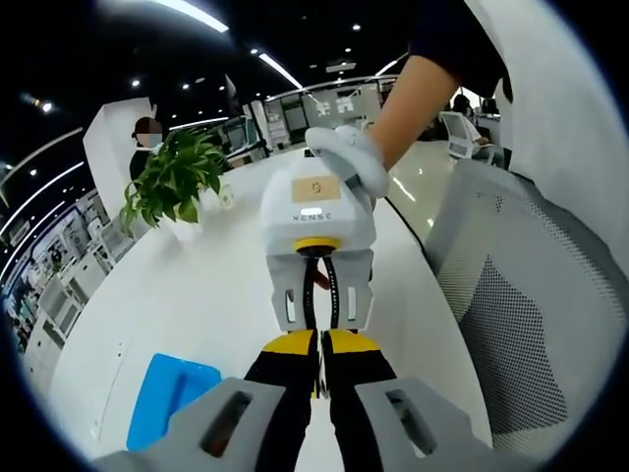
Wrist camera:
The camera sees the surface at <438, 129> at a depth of 4.06 m.
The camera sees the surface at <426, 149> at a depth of 3.90 m.
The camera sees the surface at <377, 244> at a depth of 0.35 m.
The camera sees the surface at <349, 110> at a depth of 4.88 m.
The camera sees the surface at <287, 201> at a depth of 0.10 m.
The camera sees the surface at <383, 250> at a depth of 0.33 m.
